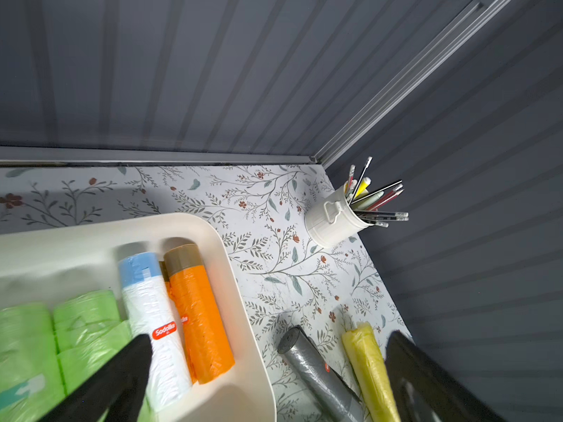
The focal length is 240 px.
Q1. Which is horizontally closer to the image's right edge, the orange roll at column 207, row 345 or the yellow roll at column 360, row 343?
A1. the yellow roll

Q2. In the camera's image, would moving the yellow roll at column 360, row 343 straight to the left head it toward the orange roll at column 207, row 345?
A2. yes

